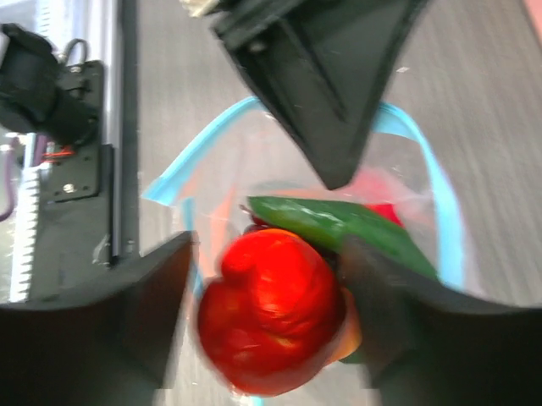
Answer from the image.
The red pepper near column 272, row 314 has a depth from the camera of 119 mm.
From the lens, the spot at pixel column 41, row 70 is about 333 mm away.
Between the spot at pixel column 328, row 298 and the spot at pixel column 450, row 170, the one closer to the camera is the spot at pixel column 328, row 298.
Looking at the spot at pixel column 79, row 165 and the spot at pixel column 232, row 357, the camera sits closer to the spot at pixel column 232, row 357.
By my estimate, the spot at pixel column 242, row 367 is 120 mm from the camera.
The range from the camera to the spot at pixel column 33, row 368 is 56 mm.
